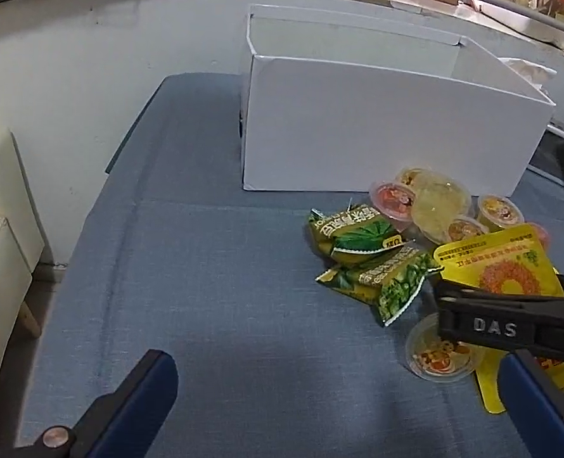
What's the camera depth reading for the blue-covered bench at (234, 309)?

About 24.6 centimetres

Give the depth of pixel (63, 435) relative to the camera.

About 6.8 centimetres

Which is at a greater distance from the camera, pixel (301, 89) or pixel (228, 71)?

Pixel (228, 71)

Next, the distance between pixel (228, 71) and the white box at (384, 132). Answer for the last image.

About 39.7 centimetres

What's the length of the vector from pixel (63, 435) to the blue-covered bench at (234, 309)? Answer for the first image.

About 17.9 centimetres

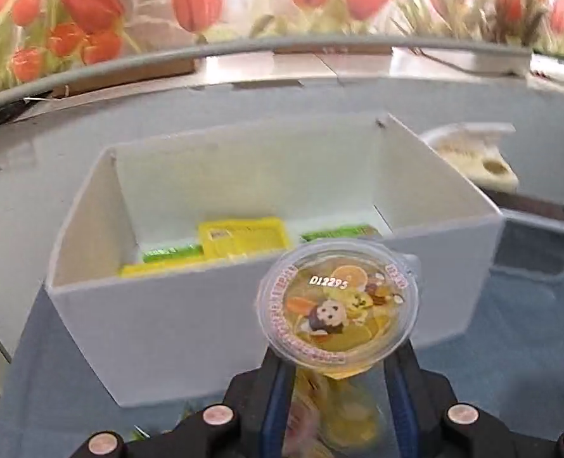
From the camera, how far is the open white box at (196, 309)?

About 21.2 centimetres

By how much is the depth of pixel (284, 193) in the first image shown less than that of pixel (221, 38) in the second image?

10.6 centimetres

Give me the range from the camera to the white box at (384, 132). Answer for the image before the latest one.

About 30.5 centimetres

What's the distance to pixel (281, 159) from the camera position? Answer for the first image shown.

About 31.7 centimetres

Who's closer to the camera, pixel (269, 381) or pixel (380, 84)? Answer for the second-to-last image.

Pixel (269, 381)

